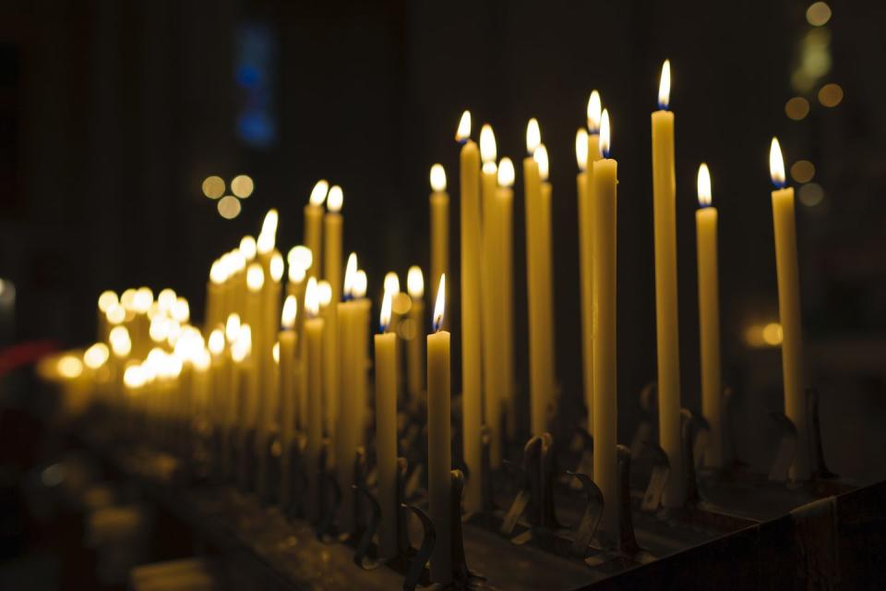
From this vantage point, how far off is the lit candle seen at [667, 293]? A rough figure will do.
547 millimeters or so.
the lit candle seen at [667, 293], width
A rough figure will do.
Something like 10 millimeters.
Actual length of the lit candle seen at [667, 293], please. A rough figure will do.
Estimated 235 millimeters.
